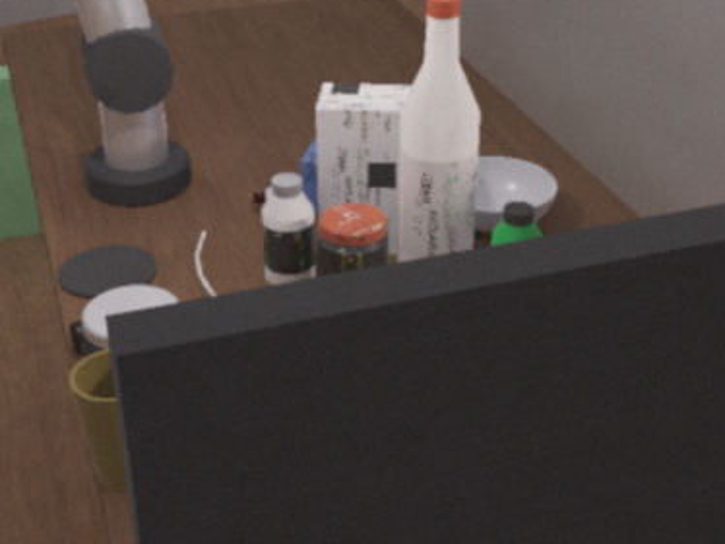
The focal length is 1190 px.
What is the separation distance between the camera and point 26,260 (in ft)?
8.743

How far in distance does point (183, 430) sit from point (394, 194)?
3.003ft

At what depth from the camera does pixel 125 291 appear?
1035 mm

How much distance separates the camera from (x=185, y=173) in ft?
4.539

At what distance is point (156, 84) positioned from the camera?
130.1cm

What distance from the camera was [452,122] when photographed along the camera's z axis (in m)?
1.104

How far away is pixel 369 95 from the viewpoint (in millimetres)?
1212

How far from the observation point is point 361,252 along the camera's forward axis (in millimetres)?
1113

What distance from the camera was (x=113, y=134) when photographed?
1.346 meters

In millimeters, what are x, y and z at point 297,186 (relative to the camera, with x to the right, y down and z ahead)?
(-64, -84, 1173)

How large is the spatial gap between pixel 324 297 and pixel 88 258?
3.180 ft

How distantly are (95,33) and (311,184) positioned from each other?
286 millimetres

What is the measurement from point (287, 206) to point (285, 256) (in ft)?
0.177

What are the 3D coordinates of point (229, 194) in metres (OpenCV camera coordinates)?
(-0.156, -0.091, 1.389)
